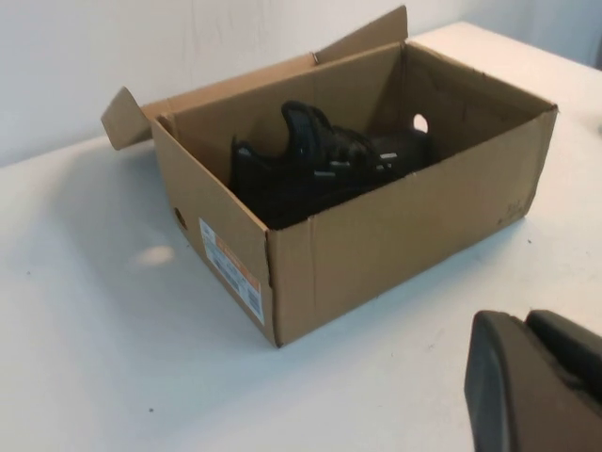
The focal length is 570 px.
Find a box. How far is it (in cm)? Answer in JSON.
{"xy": [395, 235], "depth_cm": 45.2}
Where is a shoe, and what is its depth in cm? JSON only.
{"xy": [320, 169], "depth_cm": 53.1}
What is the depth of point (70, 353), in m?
0.481
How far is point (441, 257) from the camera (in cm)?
51.5
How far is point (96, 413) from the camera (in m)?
0.436
